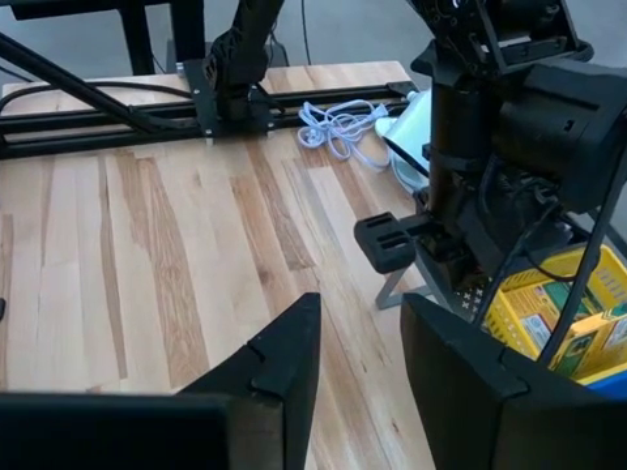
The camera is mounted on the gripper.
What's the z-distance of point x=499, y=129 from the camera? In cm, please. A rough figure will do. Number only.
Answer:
26
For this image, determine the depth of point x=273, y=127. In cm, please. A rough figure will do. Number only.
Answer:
75
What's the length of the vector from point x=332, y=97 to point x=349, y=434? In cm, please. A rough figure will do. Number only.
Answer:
60
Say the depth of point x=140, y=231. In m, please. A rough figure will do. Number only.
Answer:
0.60
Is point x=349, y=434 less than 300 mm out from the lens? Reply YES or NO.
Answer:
NO
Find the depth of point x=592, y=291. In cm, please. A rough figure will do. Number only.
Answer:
43
